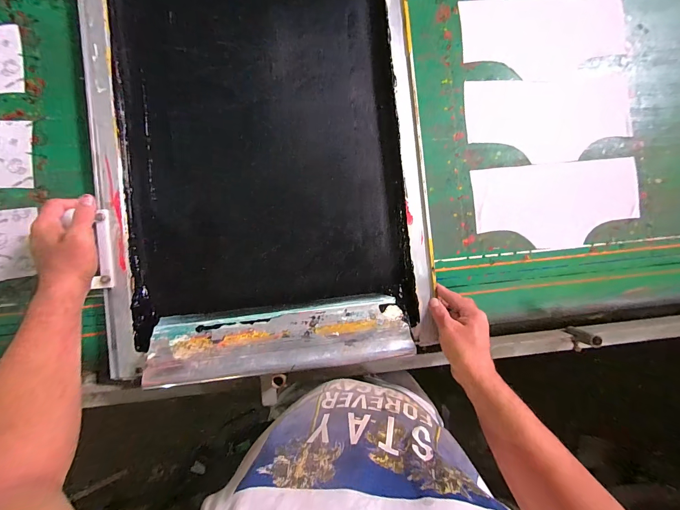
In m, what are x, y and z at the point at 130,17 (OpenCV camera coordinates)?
(-0.352, -0.399, 0.542)

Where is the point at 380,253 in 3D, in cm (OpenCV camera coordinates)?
(7.1, -0.3, 56.8)

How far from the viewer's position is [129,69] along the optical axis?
0.54 metres

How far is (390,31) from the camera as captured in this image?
551 mm

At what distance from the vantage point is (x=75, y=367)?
413 millimetres

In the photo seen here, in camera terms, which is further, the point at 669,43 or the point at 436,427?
the point at 669,43

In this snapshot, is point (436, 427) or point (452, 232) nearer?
point (436, 427)

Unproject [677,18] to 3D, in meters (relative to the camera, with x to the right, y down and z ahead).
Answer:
(0.647, -0.454, 0.618)

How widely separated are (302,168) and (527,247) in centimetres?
43.4

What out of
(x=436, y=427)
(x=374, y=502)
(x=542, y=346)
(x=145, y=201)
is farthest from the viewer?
(x=542, y=346)

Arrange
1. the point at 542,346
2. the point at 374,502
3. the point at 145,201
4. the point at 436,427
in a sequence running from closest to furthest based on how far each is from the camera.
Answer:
the point at 374,502, the point at 436,427, the point at 145,201, the point at 542,346

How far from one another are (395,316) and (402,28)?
0.49 metres

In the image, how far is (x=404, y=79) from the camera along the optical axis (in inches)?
21.76

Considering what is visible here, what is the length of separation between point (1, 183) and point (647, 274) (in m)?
1.18

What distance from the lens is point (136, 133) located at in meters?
0.55

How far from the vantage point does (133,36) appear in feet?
1.78

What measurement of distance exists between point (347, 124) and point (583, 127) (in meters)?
0.44

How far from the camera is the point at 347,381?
0.50 meters

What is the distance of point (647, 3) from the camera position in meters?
0.61

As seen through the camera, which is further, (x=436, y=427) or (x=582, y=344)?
(x=582, y=344)

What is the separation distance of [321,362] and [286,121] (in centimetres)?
41.7

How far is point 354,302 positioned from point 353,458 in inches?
9.94

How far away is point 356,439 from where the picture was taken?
35.3cm
